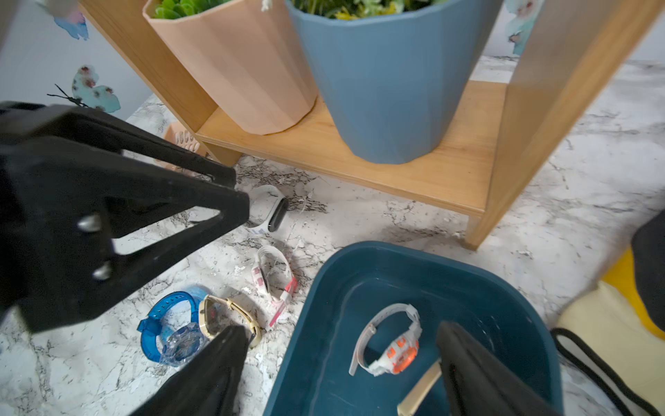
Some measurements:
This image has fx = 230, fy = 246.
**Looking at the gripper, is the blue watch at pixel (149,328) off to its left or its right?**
left

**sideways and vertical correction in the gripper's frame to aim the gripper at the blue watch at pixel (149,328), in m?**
left 0.206 m / down 0.140 m

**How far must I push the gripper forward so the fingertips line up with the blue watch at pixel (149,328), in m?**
0.109 m

